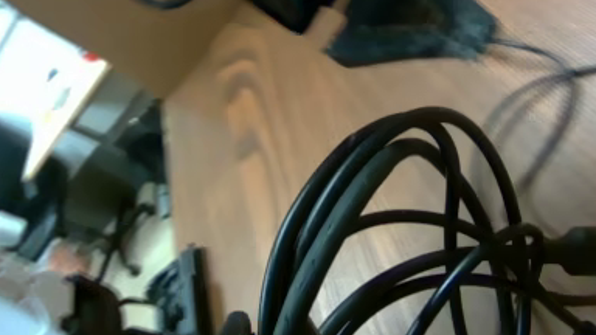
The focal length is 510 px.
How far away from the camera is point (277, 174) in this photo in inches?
21.37

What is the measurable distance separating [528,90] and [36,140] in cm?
233.7

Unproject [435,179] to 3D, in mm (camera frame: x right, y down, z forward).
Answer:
(103, 9, 384)

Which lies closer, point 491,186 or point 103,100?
point 491,186

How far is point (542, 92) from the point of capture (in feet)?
1.137

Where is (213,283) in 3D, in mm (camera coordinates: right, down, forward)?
(-93, 126, 550)

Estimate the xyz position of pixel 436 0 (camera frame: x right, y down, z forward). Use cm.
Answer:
(5.7, -6.9, 20.9)

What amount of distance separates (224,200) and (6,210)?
2.375 metres

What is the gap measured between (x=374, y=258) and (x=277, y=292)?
0.319 meters

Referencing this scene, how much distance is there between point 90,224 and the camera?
291.9 cm

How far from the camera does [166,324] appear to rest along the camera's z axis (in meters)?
0.526

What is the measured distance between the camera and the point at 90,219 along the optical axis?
291.5 centimetres

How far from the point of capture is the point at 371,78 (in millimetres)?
488

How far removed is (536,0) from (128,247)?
8.857 ft

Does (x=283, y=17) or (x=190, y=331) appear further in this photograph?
(x=190, y=331)

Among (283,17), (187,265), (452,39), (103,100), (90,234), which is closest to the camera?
(452,39)

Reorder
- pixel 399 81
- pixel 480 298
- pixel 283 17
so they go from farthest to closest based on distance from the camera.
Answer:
pixel 399 81, pixel 480 298, pixel 283 17

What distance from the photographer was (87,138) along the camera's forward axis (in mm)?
2645

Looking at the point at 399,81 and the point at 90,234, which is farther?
the point at 90,234

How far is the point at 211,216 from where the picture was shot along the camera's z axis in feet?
2.006

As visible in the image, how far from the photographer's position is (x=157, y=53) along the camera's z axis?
84.9 centimetres

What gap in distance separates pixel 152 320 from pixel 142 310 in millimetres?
31

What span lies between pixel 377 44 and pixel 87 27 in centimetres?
70.2
